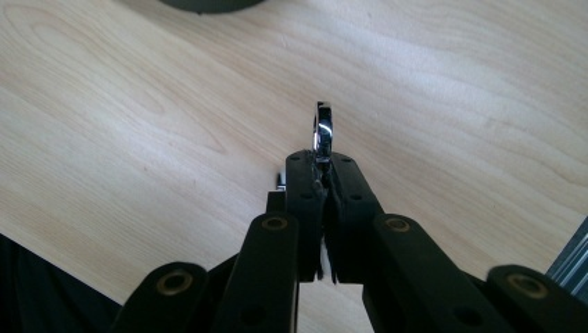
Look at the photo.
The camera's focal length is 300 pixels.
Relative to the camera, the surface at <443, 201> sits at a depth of 20.1 centimeters.
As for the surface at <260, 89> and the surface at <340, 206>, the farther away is the surface at <260, 89>.
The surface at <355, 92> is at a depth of 19.6 centimeters.
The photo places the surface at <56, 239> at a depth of 21.2 centimeters.
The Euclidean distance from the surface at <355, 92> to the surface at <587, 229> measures 18.0 centimeters.
